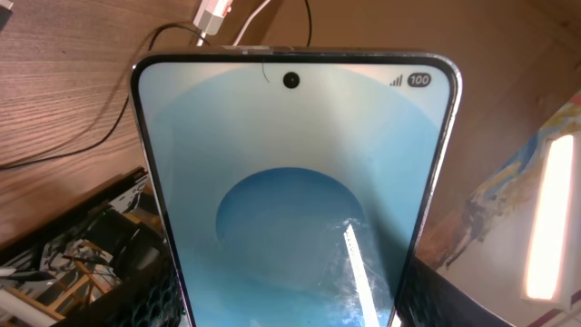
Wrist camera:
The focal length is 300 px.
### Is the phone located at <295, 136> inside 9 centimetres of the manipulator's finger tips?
yes

